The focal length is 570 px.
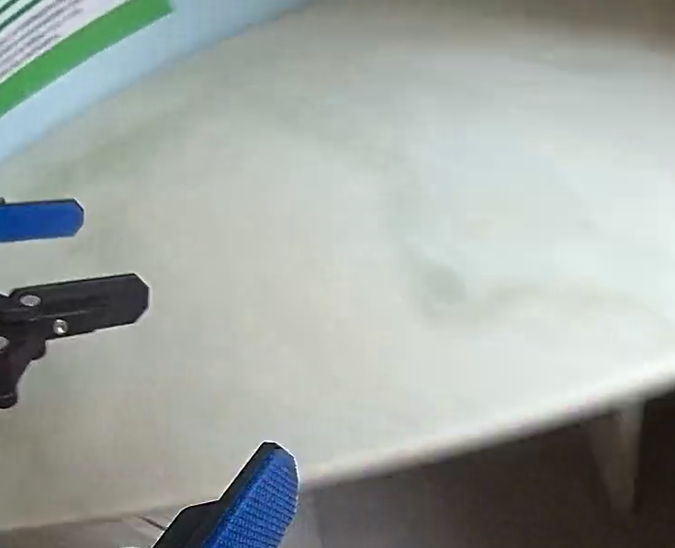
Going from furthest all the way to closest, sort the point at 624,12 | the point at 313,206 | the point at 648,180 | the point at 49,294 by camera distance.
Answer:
the point at 624,12
the point at 313,206
the point at 648,180
the point at 49,294

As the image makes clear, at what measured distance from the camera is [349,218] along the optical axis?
0.392 meters

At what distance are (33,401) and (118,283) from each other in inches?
11.82

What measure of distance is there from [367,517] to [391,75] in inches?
32.36

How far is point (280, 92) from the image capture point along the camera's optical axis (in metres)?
0.579

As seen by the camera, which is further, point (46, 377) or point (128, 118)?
point (128, 118)

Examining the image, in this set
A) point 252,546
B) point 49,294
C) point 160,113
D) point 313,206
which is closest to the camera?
point 252,546

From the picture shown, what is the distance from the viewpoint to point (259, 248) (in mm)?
410

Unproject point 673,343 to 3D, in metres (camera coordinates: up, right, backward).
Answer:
(-0.034, 0.162, -0.237)

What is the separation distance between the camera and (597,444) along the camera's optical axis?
0.791 metres

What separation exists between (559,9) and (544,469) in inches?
30.80

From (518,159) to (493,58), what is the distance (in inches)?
6.29

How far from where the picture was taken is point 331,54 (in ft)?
1.968

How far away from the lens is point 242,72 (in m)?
0.658

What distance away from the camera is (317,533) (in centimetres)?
102.2

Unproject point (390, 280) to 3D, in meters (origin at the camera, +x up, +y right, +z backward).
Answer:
(-0.004, 0.032, -0.339)

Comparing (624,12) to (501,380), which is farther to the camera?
(624,12)

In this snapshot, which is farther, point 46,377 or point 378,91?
point 378,91

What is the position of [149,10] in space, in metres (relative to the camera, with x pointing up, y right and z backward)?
(0.391, -0.312, -0.764)

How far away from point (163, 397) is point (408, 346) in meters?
0.169

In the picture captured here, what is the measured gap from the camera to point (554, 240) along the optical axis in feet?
1.012

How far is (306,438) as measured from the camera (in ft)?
0.956

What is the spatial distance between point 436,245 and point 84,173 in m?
0.516
